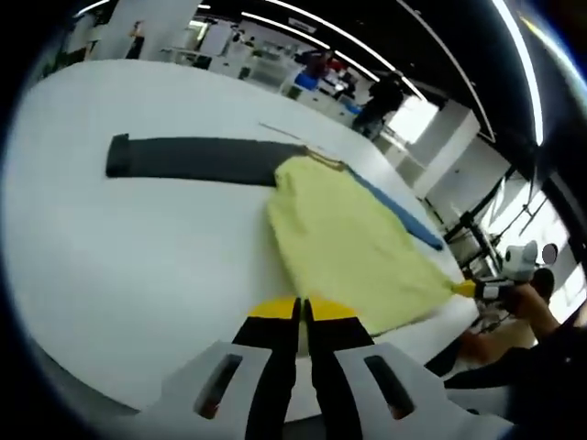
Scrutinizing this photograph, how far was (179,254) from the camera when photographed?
0.511ft

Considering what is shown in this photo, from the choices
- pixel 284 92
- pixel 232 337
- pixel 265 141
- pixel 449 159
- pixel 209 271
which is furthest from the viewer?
pixel 449 159

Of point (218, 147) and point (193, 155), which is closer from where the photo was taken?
point (193, 155)

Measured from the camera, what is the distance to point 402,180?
86.1cm

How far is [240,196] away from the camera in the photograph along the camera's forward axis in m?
0.251

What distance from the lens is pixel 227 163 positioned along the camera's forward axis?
0.283 metres

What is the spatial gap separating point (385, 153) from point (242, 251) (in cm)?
307.5

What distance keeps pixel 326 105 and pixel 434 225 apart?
82.05 inches

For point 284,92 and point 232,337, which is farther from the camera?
point 284,92

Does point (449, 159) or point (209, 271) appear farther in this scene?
point (449, 159)

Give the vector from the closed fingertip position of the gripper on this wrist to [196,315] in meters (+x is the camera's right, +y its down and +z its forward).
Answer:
(-0.084, 0.032, 0.004)

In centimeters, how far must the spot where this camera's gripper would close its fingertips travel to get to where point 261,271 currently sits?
7.7

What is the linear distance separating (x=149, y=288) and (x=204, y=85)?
0.717 metres

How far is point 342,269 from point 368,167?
533 mm

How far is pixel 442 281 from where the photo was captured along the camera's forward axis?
11.50 inches

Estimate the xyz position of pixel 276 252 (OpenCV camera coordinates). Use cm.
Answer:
(-2.9, 4.2, 21.8)

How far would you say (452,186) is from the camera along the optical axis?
12.575ft

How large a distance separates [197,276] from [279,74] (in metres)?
2.319

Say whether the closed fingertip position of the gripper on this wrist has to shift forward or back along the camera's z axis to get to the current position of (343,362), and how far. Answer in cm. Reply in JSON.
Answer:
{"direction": "back", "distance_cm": 7.0}

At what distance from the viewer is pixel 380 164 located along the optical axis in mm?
811

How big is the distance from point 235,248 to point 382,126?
269.0 cm

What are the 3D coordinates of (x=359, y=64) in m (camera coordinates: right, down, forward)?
(1.750, -4.619, 4.441)

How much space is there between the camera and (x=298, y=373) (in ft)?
0.429

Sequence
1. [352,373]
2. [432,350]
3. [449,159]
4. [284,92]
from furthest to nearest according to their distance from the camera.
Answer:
[449,159], [284,92], [432,350], [352,373]

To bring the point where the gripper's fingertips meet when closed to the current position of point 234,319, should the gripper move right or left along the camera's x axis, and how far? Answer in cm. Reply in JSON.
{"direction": "left", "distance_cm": 5.5}

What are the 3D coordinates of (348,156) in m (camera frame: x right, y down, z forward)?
(0.161, -0.203, 0.632)

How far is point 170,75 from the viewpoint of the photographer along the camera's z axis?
49.3cm
